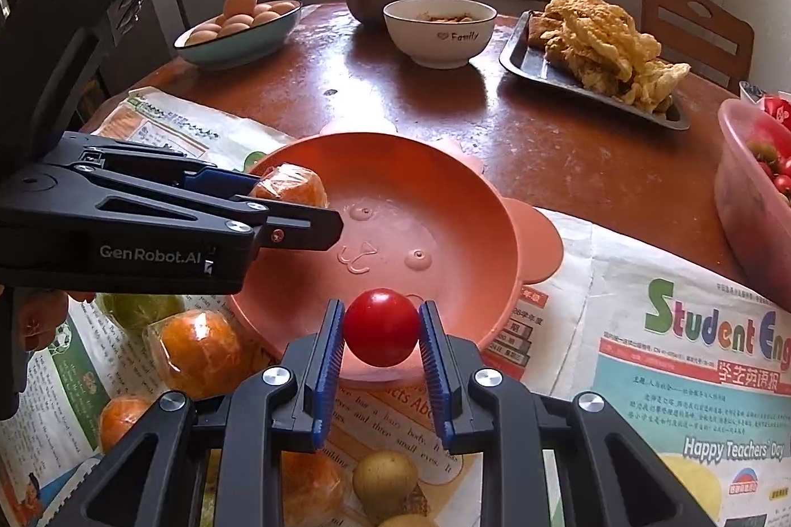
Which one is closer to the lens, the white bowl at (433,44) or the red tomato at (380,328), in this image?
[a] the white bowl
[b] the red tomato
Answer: [b] the red tomato
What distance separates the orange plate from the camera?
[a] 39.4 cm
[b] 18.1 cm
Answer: [b] 18.1 cm
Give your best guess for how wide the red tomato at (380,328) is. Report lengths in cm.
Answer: 2.5 cm
